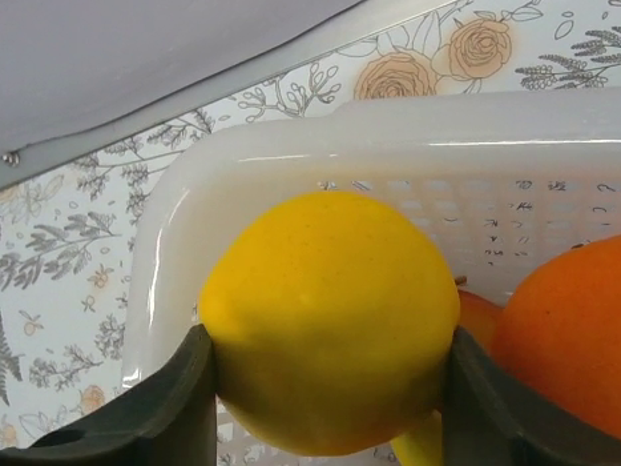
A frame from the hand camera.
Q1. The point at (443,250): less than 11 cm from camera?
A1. nope

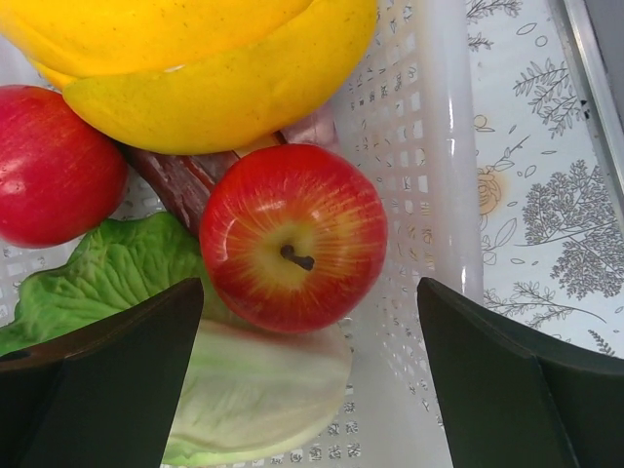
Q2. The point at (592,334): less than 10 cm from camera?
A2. nope

